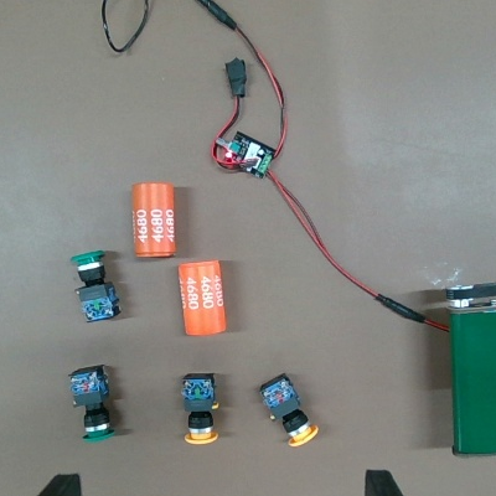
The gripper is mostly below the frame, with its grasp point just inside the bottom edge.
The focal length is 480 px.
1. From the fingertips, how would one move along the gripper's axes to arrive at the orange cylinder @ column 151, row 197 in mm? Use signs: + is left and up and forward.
103, 143, 367
